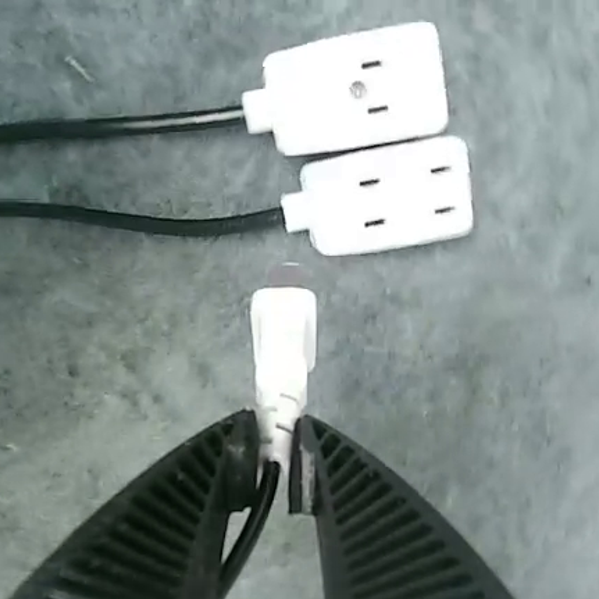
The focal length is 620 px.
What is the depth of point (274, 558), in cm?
23.3
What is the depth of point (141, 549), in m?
0.091
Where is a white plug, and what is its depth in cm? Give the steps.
Pixel: (360, 89)
Endpoints: (245, 110), (443, 75)
Size in the image = √((443 − 245)² + (110 − 75)²) = 201 px
Real size ≈ 5.8 cm
Distance = focal length × real size / size in the image = 620 × 5.8 / 201 = 17.9 cm
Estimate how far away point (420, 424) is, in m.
0.231
